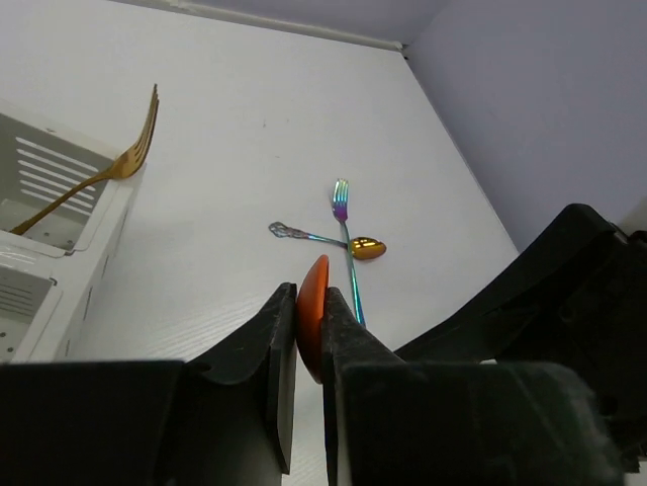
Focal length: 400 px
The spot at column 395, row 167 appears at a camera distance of 67.0 cm.
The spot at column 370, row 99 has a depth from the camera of 72.0 cm.
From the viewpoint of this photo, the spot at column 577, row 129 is 71.2 cm away.
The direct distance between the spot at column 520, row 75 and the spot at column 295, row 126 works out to 48.7 cm.
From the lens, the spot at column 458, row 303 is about 60.9 cm away.
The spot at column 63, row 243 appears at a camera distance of 33.5 cm.
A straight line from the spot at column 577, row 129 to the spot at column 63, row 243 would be 80.8 cm long.
